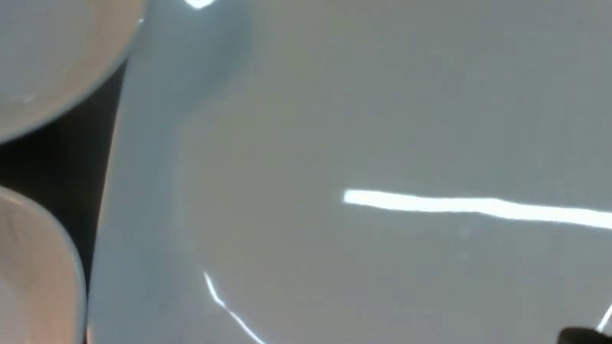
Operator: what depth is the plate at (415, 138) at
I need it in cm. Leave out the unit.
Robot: 28.9
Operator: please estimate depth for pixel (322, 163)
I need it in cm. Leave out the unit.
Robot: 29.0
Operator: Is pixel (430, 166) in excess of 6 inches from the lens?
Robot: Yes.
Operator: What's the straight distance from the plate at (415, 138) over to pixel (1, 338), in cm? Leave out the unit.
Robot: 18.0
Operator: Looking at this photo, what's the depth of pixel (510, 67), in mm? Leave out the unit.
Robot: 293
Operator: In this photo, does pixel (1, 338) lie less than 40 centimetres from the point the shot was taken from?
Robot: Yes.
